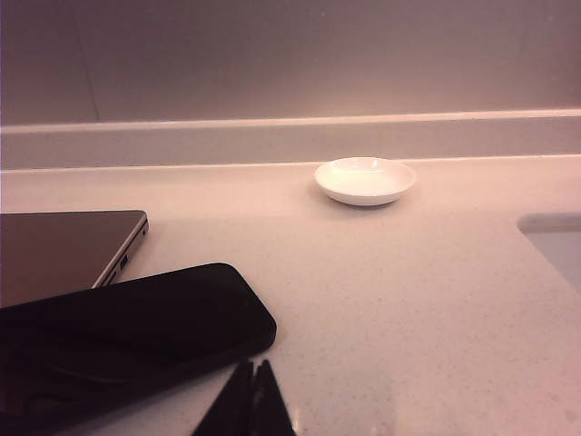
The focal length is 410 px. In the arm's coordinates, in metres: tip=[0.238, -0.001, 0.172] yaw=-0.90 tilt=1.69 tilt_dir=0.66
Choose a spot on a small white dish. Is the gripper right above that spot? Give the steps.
Small white dish: at (354, 181)
Where the gripper would land: below the picture
Offset right in the picture ≈ 0.065 m
Offset up in the picture ≈ 0.349 m
Picture right, in the arm's axes = (cos(yaw), sin(yaw)) = (cos(-0.90), sin(-0.90)) = (0.622, -0.783)
Picture up, in the arm's axes = (-sin(yaw), cos(yaw)) = (0.783, 0.622)
Move = offset right × picture right + offset up × picture up = 0.065 × (0.622, -0.783) + 0.349 × (0.783, 0.622) = (0.314, 0.166) m
New position = tip + move = (0.238, -0.001) + (0.314, 0.166) = (0.552, 0.165) m
Distance to move = √(0.314² + 0.166²) = 0.355 m
Lined up (within 0.02 m)? 0.355 ≥ 0.02, so no
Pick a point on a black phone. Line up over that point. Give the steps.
Black phone: at (83, 353)
Where the gripper would land: below the picture
Offset right in the picture ≈ -0.106 m
Offset up in the picture ≈ 0.095 m
Picture right, in the arm's axes = (cos(yaw), sin(yaw)) = (cos(-0.90), sin(-0.90)) = (0.622, -0.783)
Picture up, in the arm's axes = (-sin(yaw), cos(yaw)) = (0.783, 0.622)
Move = offset right × picture right + offset up × picture up = -0.106 × (0.622, -0.783) + 0.095 × (0.783, 0.622) = (0.008, 0.142) m
New position = tip + move = (0.238, -0.001) + (0.008, 0.142) = (0.246, 0.141) m
Distance to move = √(0.008² + 0.142²) = 0.142 m
Lined up before the move (within 0.02 m)? 0.142 ≥ 0.02, so no
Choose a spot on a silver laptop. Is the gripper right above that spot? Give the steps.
Silver laptop: at (55, 253)
Where the gripper would land: below the picture
Offset right in the picture ≈ -0.171 m
Offset up in the picture ≈ 0.190 m
Picture right, in the arm's axes = (cos(yaw), sin(yaw)) = (cos(-0.90), sin(-0.90)) = (0.622, -0.783)
Picture up, in the arm's axes = (-sin(yaw), cos(yaw)) = (0.783, 0.622)
Move = offset right × picture right + offset up × picture up = -0.171 × (0.622, -0.783) + 0.190 × (0.783, 0.622) = (0.042, 0.252) m
New position = tip + move = (0.238, -0.001) + (0.042, 0.252) = (0.280, 0.251) m
Distance to move = √(0.042² + 0.252²) = 0.255 m
Lined up (within 0.02 m)? 0.255 ≥ 0.02, so no
